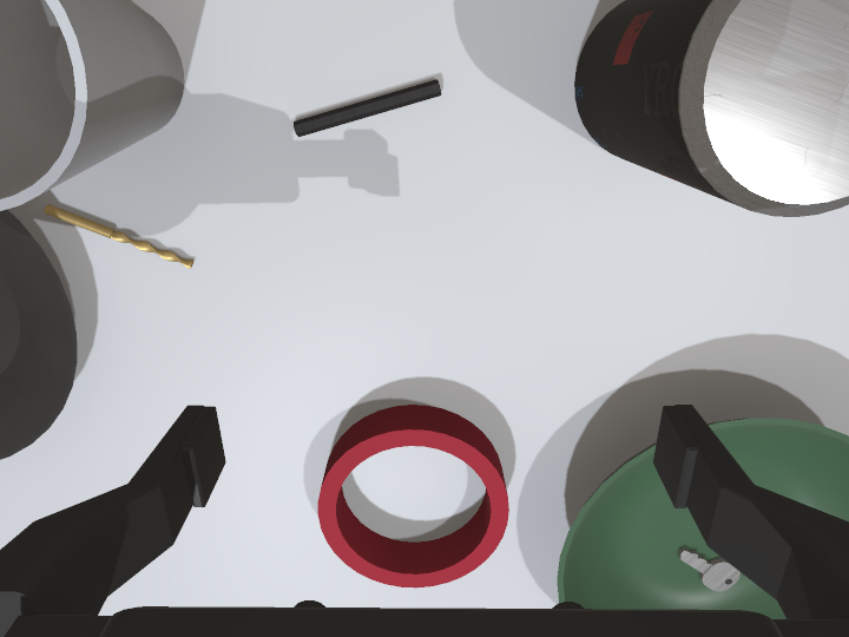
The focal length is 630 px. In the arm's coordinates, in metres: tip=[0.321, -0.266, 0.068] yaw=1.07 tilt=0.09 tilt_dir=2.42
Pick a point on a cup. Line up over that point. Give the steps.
Cup: at (109, 81)
Going straight down, the gripper lands at: (430, 251)
Offset right in the image ≈ -0.092 m
Offset up in the image ≈ 0.074 m
Image right, in the arm's axes = (cos(yaw), sin(yaw)) = (cos(1.07), sin(1.07)) = (0.480, 0.877)
Image up, in the arm's axes = (-sin(yaw), cos(yaw)) = (-0.877, 0.480)
Move = offset right × image right + offset up × image up = -0.092 × (0.480, 0.877) + 0.074 × (-0.877, 0.480) = (-0.109, -0.045) m
Goal = tip + move = (0.321, -0.266) + (-0.109, -0.045) = (0.212, -0.311) m
Distance to move = √((-0.109)² + (-0.045)²) = 0.118 m
Lined up before the move (within 0.02 m)? 0.118 ≥ 0.02, so no
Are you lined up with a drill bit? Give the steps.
Drill bit: at (112, 234)
Going straight down, the gripper lands at: (430, 251)
Offset right in the image ≈ -0.141 m
Offset up in the image ≈ 0.010 m
Image right, in the arm's axes = (cos(yaw), sin(yaw)) = (cos(1.07), sin(1.07)) = (0.480, 0.877)
Image up, in the arm's axes = (-sin(yaw), cos(yaw)) = (-0.877, 0.480)
Move = offset right × image right + offset up × image up = -0.141 × (0.480, 0.877) + 0.010 × (-0.877, 0.480) = (-0.076, -0.119) m
Goal = tip + move = (0.321, -0.266) + (-0.076, -0.119) = (0.245, -0.385) m
Distance to move = √((-0.076)² + (-0.119)²) = 0.141 m
Lined up (within 0.02 m)? 0.141 ≥ 0.02, so no
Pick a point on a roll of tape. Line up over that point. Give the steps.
Roll of tape: at (412, 555)
Going straight down, the gripper lands at: (430, 251)
Offset right in the image ≈ -0.011 m
Offset up in the image ≈ -0.162 m
Image right, in the arm's axes = (cos(yaw), sin(yaw)) = (cos(1.07), sin(1.07)) = (0.480, 0.877)
Image up, in the arm's axes = (-sin(yaw), cos(yaw)) = (-0.877, 0.480)
Move = offset right × image right + offset up × image up = -0.011 × (0.480, 0.877) + (-0.162) × (-0.877, 0.480) = (0.137, -0.087) m
Goal = tip + move = (0.321, -0.266) + (0.137, -0.087) = (0.458, -0.353) m
Distance to move = √(0.137² + (-0.087)²) = 0.162 m
Lined up before the move (within 0.02 m)? 0.162 ≥ 0.02, so no
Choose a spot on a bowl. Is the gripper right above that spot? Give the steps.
Bowl: at (653, 533)
Going straight down, the gripper lands at: (430, 251)
Offset right in the image ≈ 0.118 m
Offset up in the image ≈ -0.155 m
Image right, in the arm's axes = (cos(yaw), sin(yaw)) = (cos(1.07), sin(1.07)) = (0.480, 0.877)
Image up, in the arm's axes = (-sin(yaw), cos(yaw)) = (-0.877, 0.480)
Move = offset right × image right + offset up × image up = 0.118 × (0.480, 0.877) + (-0.155) × (-0.877, 0.480) = (0.193, 0.029) m
Goal = tip + move = (0.321, -0.266) + (0.193, 0.029) = (0.514, -0.237) m
Distance to move = √(0.193² + 0.029²) = 0.195 m
Lined up (within 0.02 m)? 0.195 ≥ 0.02, so no
